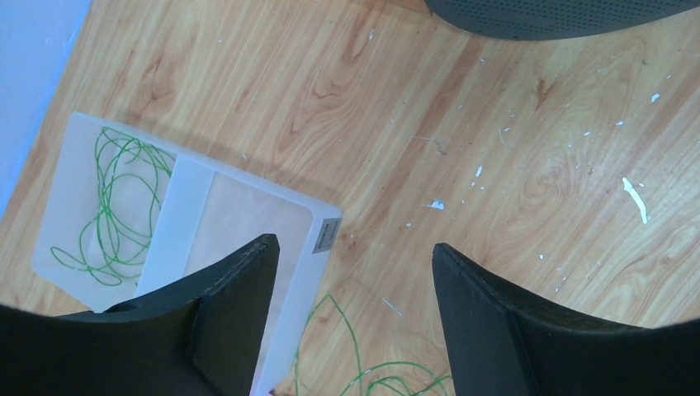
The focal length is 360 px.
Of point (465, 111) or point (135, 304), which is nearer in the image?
point (135, 304)

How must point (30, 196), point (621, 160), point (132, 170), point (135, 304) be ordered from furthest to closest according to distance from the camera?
1. point (30, 196)
2. point (132, 170)
3. point (621, 160)
4. point (135, 304)

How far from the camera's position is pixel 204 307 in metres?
0.080

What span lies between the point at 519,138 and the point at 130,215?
39.7 centimetres

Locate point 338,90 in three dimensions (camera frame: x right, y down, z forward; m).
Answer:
(-0.016, -0.100, 0.321)

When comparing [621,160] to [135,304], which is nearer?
[135,304]

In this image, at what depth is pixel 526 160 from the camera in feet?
0.886

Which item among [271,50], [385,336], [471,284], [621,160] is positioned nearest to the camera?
[471,284]

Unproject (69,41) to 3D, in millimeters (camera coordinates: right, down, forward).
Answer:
(-352, -197, 432)

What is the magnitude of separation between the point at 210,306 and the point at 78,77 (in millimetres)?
498

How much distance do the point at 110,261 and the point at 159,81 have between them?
0.209 m

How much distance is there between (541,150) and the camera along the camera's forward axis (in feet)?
0.874

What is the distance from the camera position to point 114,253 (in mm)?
396

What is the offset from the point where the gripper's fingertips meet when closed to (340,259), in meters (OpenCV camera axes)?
(-0.013, 0.033, 0.168)

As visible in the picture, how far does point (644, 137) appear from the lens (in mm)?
246

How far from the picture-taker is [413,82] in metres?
0.299

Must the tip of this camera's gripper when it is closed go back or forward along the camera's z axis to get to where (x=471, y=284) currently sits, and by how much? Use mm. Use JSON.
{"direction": "back", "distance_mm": 51}

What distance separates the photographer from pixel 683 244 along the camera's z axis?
0.779ft

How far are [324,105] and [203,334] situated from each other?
10.74 inches

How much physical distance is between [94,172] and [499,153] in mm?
416

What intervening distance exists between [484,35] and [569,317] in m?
0.261

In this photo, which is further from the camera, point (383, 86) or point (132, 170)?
point (132, 170)

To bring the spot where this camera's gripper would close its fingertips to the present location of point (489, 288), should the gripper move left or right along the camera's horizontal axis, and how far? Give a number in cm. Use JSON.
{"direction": "right", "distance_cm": 3.5}

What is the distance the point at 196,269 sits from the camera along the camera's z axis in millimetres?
365

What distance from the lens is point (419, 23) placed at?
0.299 m

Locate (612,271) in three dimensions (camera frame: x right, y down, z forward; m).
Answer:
(0.182, 0.049, 0.250)

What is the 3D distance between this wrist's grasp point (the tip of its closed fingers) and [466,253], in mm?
162
